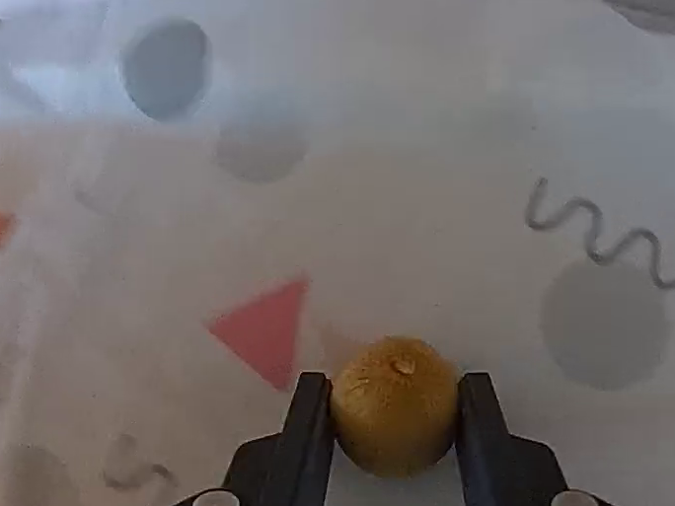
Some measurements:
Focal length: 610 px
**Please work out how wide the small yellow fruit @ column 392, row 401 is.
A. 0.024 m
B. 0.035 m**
A

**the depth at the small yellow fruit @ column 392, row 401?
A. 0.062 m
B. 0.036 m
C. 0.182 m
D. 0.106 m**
D

